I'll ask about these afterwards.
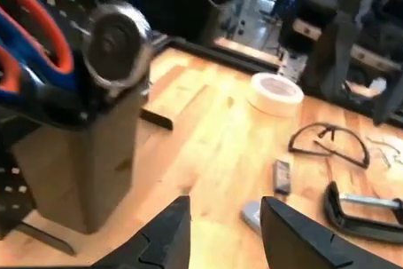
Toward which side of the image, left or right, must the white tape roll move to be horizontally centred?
left
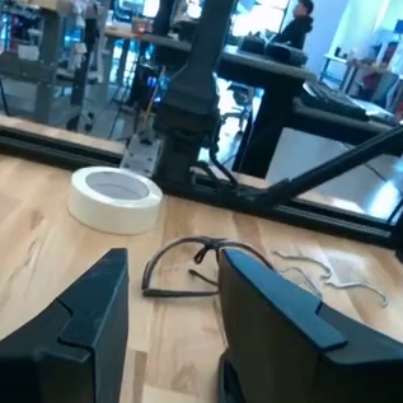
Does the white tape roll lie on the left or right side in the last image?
left
